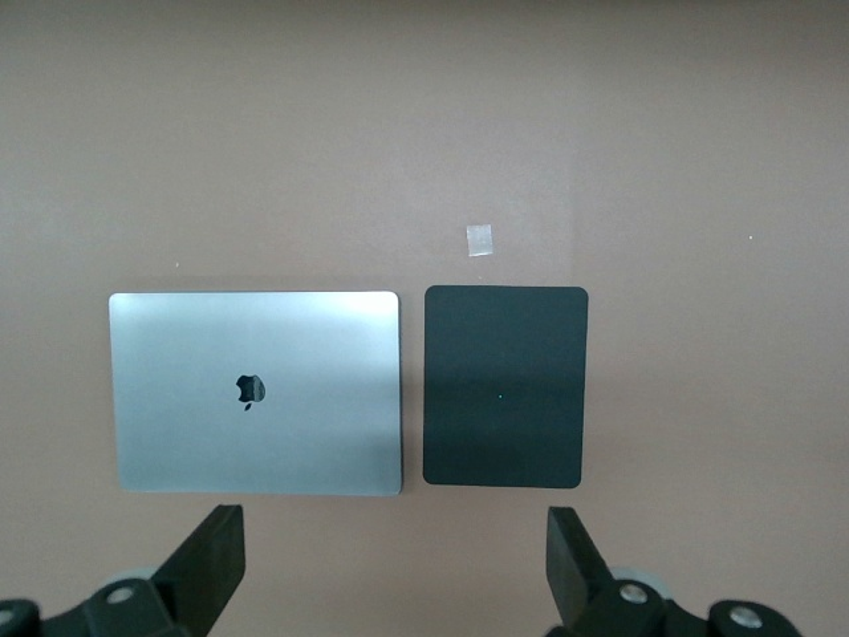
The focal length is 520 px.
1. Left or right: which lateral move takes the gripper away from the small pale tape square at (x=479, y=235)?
left
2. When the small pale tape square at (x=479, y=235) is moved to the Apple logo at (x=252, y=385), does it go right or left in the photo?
left
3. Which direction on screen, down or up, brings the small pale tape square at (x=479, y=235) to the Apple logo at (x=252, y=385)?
down
